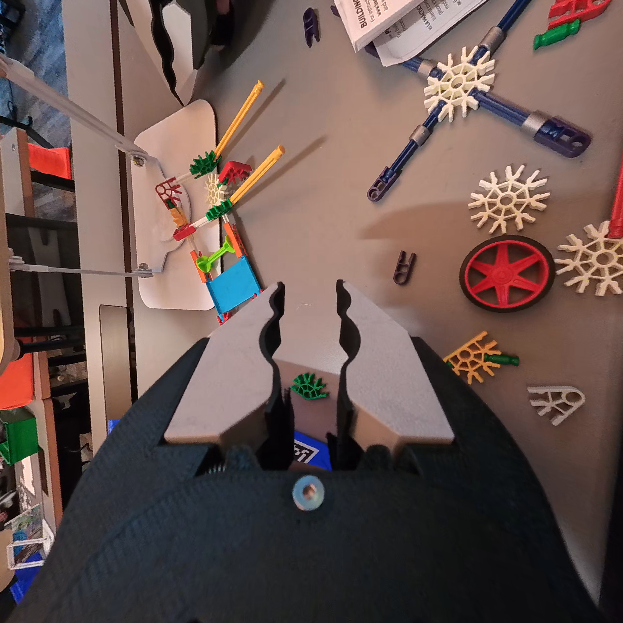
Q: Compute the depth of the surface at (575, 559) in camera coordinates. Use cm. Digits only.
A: 15.3
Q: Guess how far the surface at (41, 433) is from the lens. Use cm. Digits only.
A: 130.1
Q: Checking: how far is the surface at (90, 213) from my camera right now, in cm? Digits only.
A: 43.6
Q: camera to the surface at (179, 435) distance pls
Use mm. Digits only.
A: 63
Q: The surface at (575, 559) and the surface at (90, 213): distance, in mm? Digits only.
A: 670
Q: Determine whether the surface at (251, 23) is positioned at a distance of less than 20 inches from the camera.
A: yes
